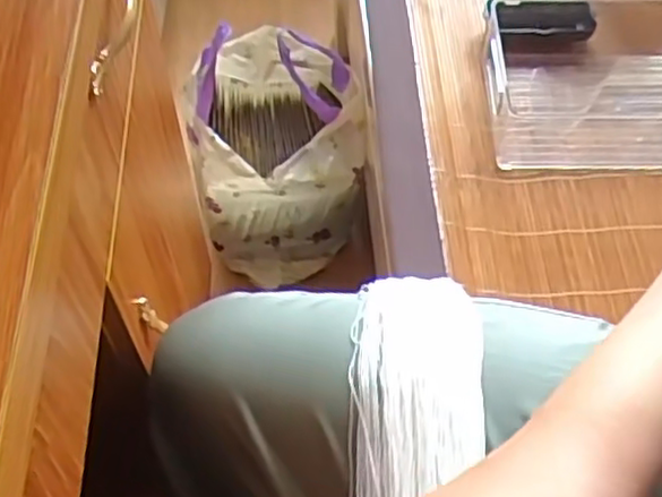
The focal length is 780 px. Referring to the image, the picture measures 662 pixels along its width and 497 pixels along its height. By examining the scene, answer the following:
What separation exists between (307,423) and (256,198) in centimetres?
58.2

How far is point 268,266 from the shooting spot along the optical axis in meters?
1.12

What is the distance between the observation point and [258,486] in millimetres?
458

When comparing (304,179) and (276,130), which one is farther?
(276,130)

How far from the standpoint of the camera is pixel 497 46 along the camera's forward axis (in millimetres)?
711

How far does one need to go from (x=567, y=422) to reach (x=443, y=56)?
0.59 m

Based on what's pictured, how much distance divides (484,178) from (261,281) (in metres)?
0.51

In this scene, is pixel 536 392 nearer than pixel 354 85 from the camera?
Yes

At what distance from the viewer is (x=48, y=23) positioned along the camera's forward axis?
0.31m

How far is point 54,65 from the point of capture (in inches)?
11.58

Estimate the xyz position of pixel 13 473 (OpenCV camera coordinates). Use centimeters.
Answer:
(-9.0, 6.3, 21.8)

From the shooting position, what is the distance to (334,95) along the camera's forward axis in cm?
109.0

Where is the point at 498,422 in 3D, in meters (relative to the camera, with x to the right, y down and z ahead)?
(0.087, 0.091, 0.407)

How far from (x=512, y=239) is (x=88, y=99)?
0.38 metres

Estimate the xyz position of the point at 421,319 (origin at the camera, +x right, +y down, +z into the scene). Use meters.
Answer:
(0.054, 0.042, 0.461)

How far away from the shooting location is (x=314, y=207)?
3.395 feet

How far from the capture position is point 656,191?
0.70 m

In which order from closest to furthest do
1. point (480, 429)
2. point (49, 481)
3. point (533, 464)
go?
point (533, 464)
point (49, 481)
point (480, 429)

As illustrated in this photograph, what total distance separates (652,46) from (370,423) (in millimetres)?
569

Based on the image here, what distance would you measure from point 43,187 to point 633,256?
527mm

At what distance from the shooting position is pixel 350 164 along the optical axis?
1027 millimetres

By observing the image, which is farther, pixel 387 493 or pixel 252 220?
pixel 252 220

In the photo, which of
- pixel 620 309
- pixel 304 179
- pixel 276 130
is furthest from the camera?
pixel 276 130
